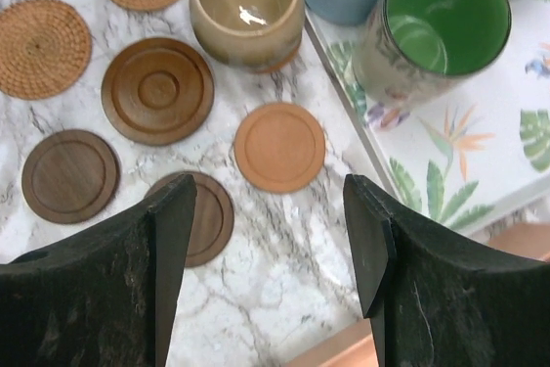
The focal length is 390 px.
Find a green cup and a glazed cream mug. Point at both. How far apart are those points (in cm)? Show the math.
Green cup: pixel (438, 28), depth ≈ 38.9 cm
Glazed cream mug: pixel (247, 5), depth ≈ 38.5 cm
Difference across the image ≈ 19.4 cm
Depth difference = 38.9 - 38.5 = 0.4 cm
Total distance = sqrt(difference across the image^2 + depth difference^2) = sqrt(19.4^2 + 0.4^2) = 19.4 cm
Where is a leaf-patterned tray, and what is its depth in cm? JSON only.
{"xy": [464, 159], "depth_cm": 39.0}
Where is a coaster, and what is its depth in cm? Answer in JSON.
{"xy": [36, 44], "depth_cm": 38.4}
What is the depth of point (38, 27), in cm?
38.7
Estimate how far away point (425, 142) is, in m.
0.390
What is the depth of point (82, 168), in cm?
36.5
